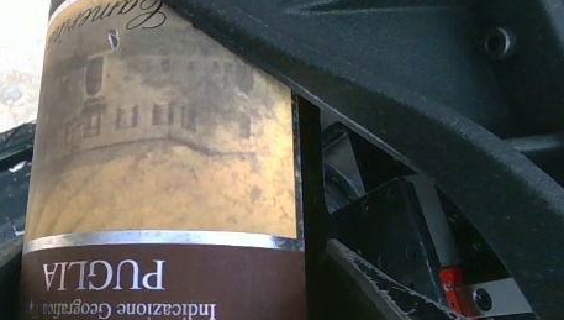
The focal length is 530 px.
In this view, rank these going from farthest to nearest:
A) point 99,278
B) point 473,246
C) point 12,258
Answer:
1. point 473,246
2. point 12,258
3. point 99,278

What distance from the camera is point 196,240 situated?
0.298 feet

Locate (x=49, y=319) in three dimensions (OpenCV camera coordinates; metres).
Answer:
(-0.041, 0.029, 0.090)

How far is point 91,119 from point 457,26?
0.079m

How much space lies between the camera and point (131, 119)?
0.096 metres

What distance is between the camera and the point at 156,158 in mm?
94

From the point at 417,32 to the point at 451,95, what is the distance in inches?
0.58

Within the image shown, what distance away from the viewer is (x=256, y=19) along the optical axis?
10.2 centimetres

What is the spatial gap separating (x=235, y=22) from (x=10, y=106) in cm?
24.5

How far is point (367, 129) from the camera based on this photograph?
11.0 centimetres

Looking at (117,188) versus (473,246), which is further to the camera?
(473,246)

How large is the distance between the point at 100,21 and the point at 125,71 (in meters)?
0.013

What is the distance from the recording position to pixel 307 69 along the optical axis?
103mm

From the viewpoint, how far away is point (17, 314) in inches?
4.17

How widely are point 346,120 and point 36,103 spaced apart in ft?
0.828

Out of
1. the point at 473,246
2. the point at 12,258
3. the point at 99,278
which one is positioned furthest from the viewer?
the point at 473,246

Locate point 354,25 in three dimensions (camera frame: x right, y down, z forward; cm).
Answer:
(1.4, -2.7, 11.1)

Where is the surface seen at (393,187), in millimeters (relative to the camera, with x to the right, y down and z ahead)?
(32, 8, 165)

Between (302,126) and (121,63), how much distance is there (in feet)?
0.130

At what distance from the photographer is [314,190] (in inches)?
4.49

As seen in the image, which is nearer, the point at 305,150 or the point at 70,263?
the point at 70,263

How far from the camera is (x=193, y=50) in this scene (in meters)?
0.102

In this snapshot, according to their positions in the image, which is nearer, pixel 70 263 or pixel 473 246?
pixel 70 263
